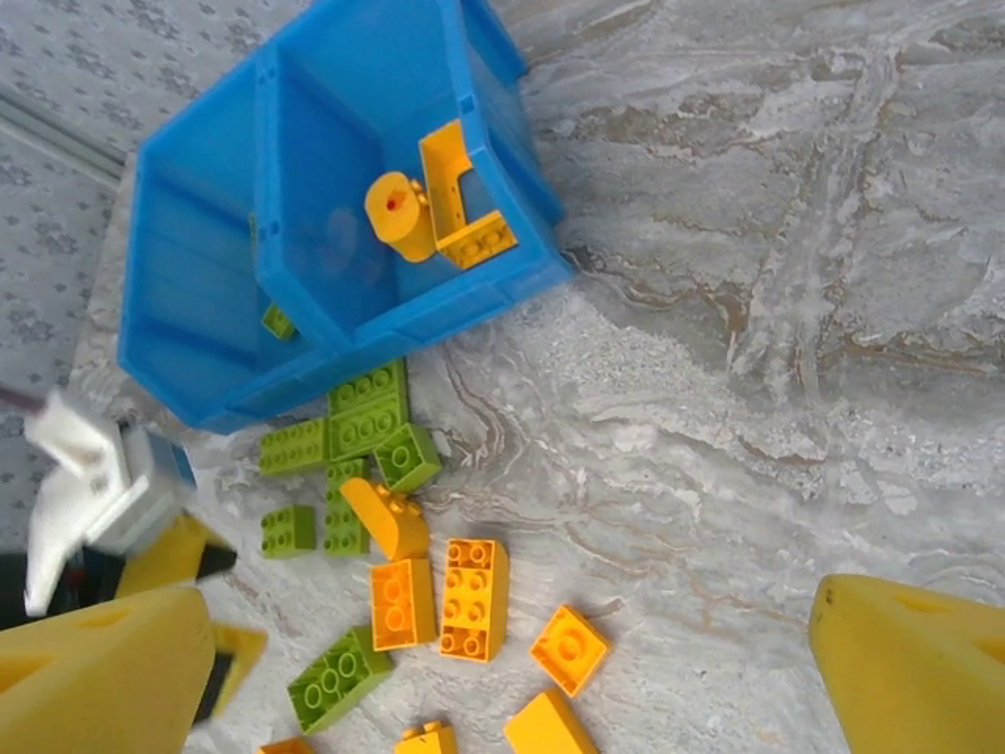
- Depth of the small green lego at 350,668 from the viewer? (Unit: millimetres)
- 369 millimetres.
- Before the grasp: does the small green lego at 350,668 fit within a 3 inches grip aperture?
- Yes.
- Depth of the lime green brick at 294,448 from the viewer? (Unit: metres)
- 0.440 metres.
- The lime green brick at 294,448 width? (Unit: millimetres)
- 33 millimetres.
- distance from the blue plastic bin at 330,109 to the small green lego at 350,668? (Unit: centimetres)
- 39.2 centimetres.
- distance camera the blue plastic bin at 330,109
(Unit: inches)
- 18.2 inches.
